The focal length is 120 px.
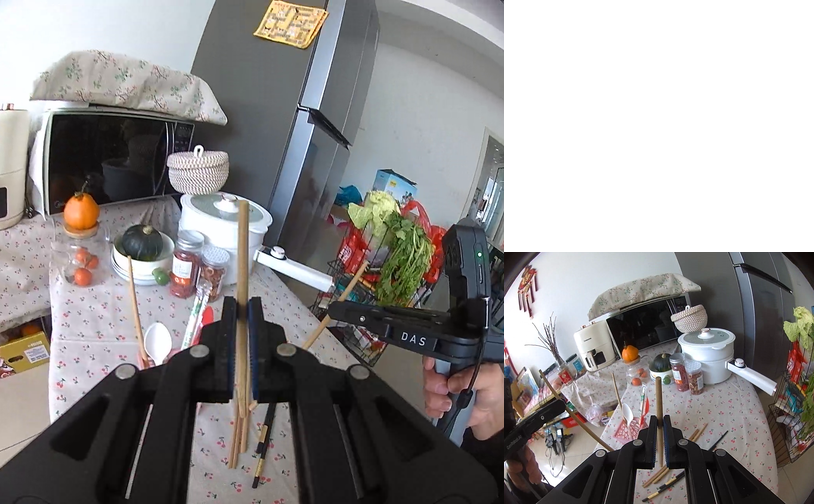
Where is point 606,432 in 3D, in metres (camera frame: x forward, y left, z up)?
(0.414, 0.211, -0.211)

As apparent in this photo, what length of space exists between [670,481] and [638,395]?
38.8 cm

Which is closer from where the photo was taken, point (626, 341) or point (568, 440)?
point (626, 341)

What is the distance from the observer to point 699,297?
2.220ft

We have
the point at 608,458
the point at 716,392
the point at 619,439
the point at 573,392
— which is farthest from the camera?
the point at 573,392

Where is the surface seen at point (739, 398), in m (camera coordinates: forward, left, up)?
(0.367, -0.292, -0.069)

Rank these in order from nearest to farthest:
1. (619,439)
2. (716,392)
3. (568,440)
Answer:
(619,439) < (716,392) < (568,440)

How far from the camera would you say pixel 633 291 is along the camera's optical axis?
0.476 m

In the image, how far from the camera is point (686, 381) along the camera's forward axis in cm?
46.6

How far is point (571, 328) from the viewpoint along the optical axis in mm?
723

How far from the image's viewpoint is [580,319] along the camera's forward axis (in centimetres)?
71.6

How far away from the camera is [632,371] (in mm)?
577

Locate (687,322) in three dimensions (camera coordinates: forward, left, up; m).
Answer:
(0.466, -0.118, 0.237)

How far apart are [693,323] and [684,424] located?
1.309 ft

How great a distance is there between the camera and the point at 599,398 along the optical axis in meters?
0.752

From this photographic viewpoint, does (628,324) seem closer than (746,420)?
No

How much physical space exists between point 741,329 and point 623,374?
73.7 centimetres

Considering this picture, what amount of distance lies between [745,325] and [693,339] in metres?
0.309

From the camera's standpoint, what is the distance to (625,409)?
311 millimetres

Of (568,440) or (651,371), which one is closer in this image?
(651,371)

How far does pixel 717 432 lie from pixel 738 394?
18.0 cm

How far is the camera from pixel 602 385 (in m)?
0.732

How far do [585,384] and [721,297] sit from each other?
97.9 centimetres
